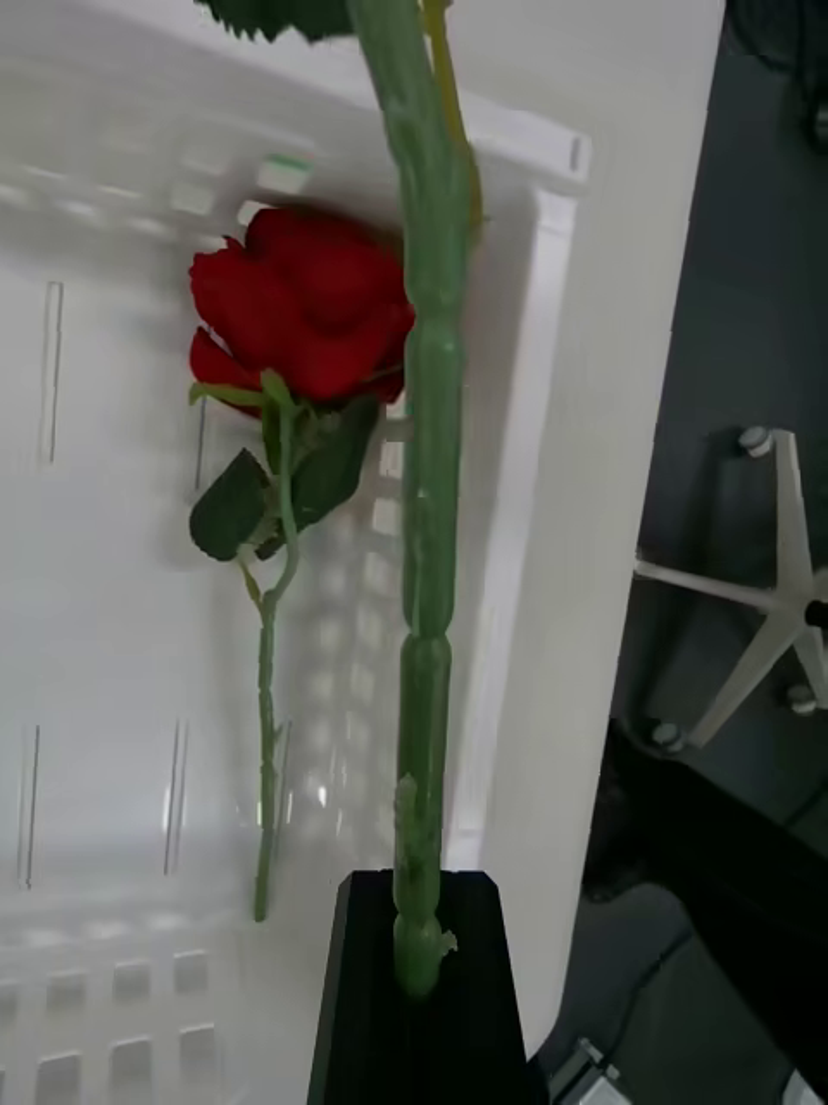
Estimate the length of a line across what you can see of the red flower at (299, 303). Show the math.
Actual size ~ 6.2 cm
Edge pixels: (286, 385), (316, 210)
Size in the image = sqrt((316 - 286)**2 + (385 - 210)**2) = 178 px
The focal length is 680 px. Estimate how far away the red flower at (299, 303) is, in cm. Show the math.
Depth = focal length * actual size / size in the image = 680 * 6.2 / 178 = 23.7 cm
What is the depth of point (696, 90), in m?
0.363
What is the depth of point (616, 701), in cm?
144.6
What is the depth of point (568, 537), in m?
0.382
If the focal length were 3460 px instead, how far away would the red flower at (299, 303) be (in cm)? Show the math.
Depth = focal length * actual size / size in the image = 3460 * 6.2 / 178 = 120.5 cm
